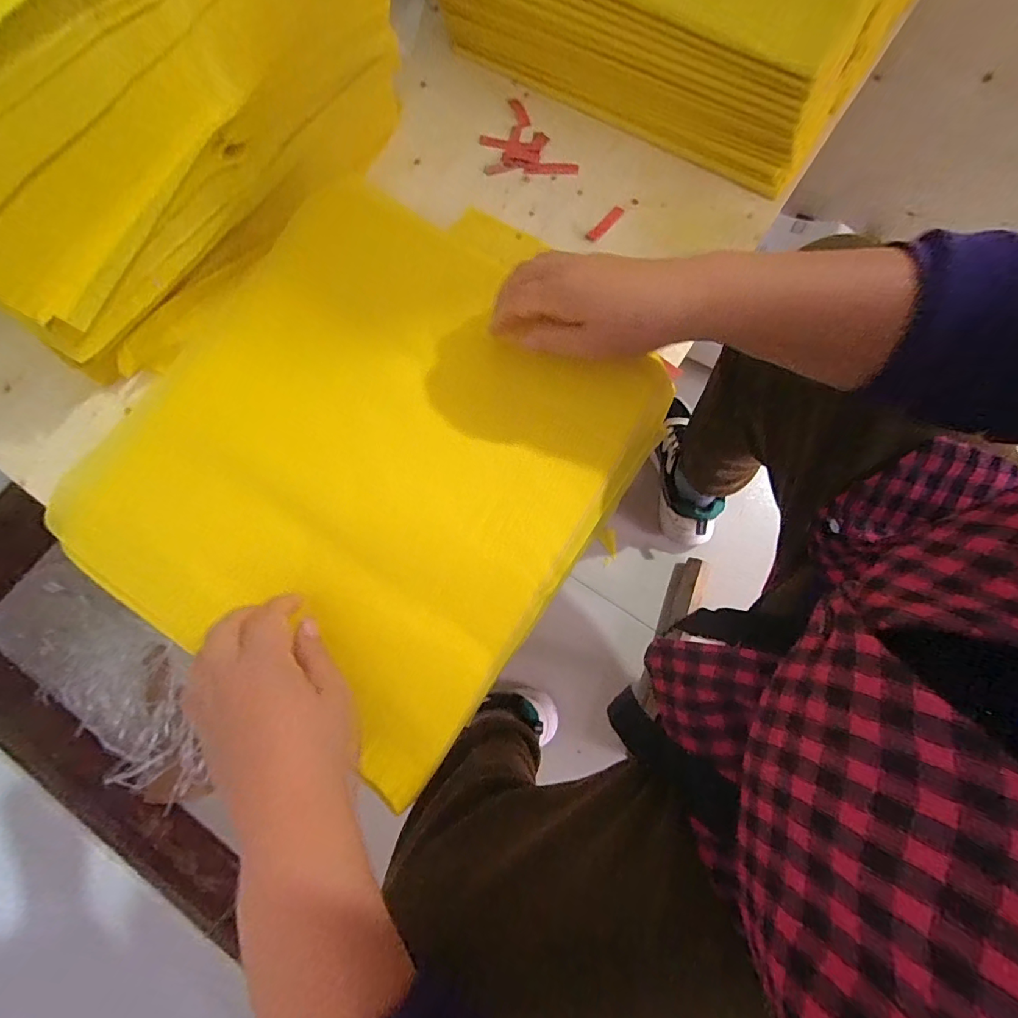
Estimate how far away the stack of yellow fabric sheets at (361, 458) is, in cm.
34.2
